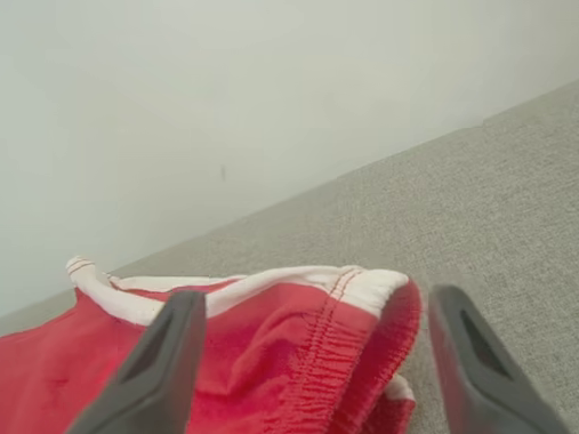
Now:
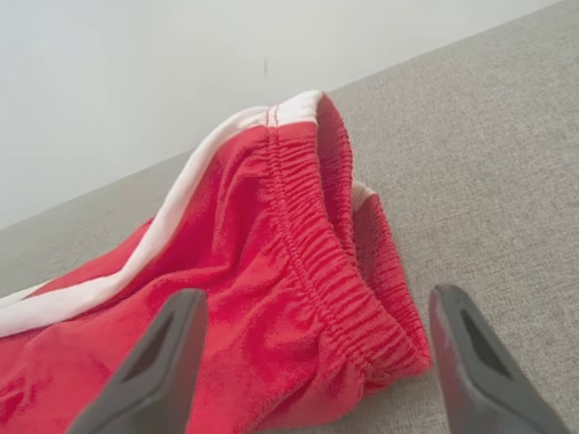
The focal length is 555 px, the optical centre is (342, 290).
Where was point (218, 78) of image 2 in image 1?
[173, 177]
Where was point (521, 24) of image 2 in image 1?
[465, 139]
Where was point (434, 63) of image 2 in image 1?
[381, 179]
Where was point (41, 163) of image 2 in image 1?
out of view
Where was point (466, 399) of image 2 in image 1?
on the gripper
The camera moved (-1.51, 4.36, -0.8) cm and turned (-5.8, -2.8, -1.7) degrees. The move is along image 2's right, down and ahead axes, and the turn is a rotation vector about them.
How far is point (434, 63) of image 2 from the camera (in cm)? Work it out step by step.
In image 1: (381, 179)
Lens distortion: small
Corrected for the turn = (381, 179) rotated by (5.8, 2.8, 1.7) degrees = (414, 120)
Parallax in y = 120 - 63 = 57 px
Pixels from centre = 120 - 290 = -170 px
Depth = (focal length * move down - pixels from centre * move ahead) / parallax = (555 * 4.36 - (-170) * (-0.8)) / 57 = (2419.8 - 136) / 57 = 2283.8 / 57 = 40.1 cm
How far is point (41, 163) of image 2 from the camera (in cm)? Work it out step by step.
In image 1: out of view, so can't triangulate
Depth by eye ~ 67.2 cm
